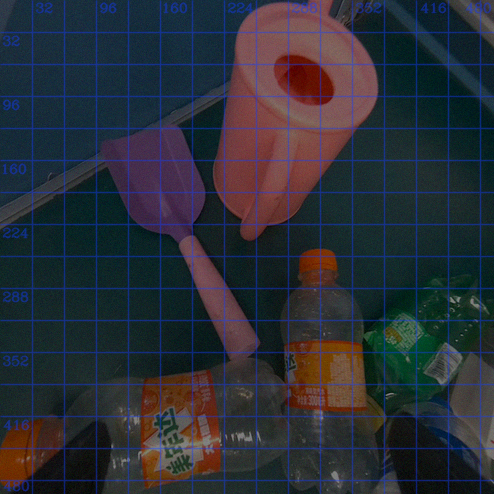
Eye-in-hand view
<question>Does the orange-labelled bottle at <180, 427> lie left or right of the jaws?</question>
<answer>left</answer>
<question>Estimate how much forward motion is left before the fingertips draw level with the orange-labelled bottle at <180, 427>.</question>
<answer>40 millimeters</answer>
